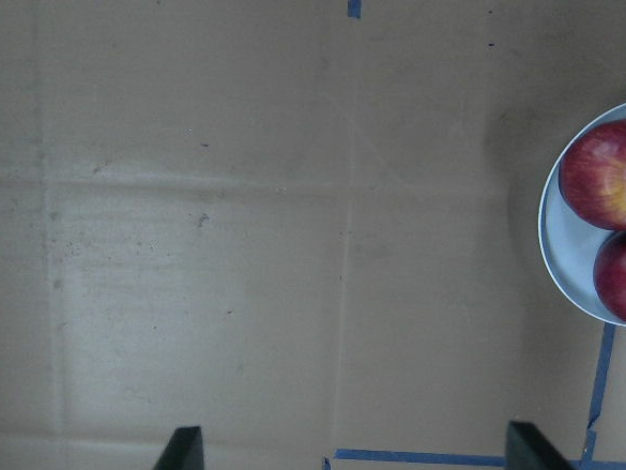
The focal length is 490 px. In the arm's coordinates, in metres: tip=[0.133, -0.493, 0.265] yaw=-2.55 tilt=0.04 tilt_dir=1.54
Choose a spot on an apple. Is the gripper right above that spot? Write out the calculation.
Apple: at (608, 165)
Where the gripper would land: (336, 287)
Error right in the image ≈ 0.185 m
Error up in the image ≈ 0.096 m
Image right, in the arm's axes = (cos(yaw), sin(yaw)) = (cos(-2.55), sin(-2.55)) = (-0.830, -0.558)
Image up, in the arm's axes = (-sin(yaw), cos(yaw)) = (0.558, -0.830)
Move = error right * image right + error up * image up = 0.185 * (-0.830, -0.558) + 0.096 * (0.558, -0.830) = (-0.100, -0.183) m
Target = tip + move = (0.133, -0.493) + (-0.100, -0.183) = (0.033, -0.676) m
Distance to move = sqrt((-0.100)^2 + (-0.183)^2) = 0.209 m
Lined up (within 0.02 m)? 0.209 >= 0.02, so no
